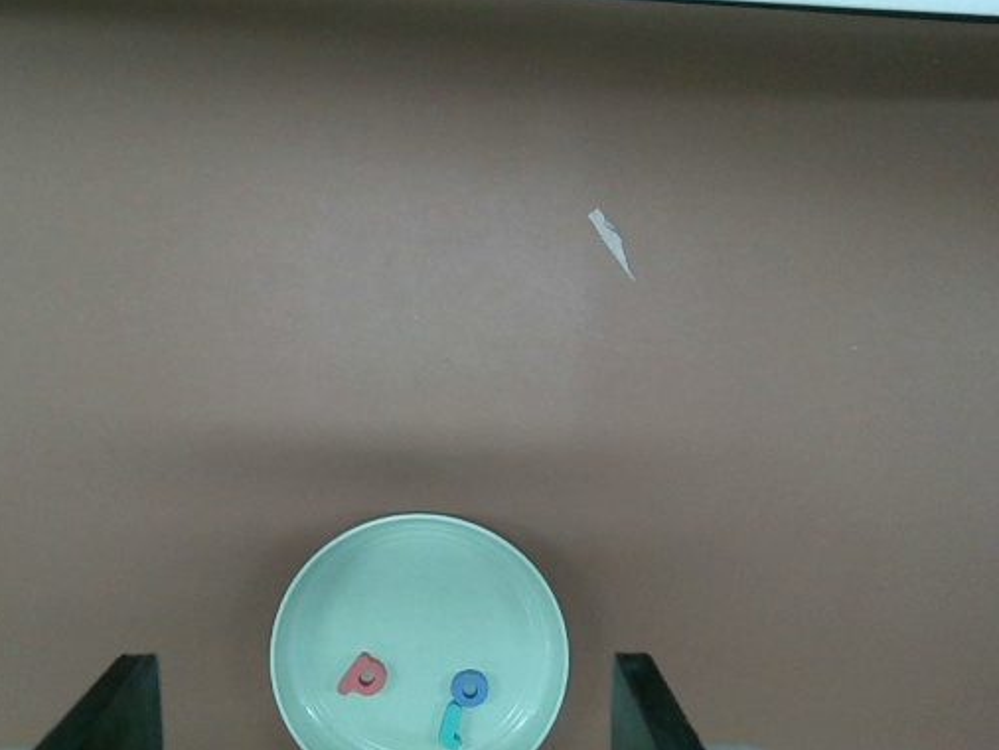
Prompt: How much more forward travel do the fingers need to be level with the green plate at (393, 591)?
Options: 1104 mm | 351 mm | 623 mm
Response: 351 mm

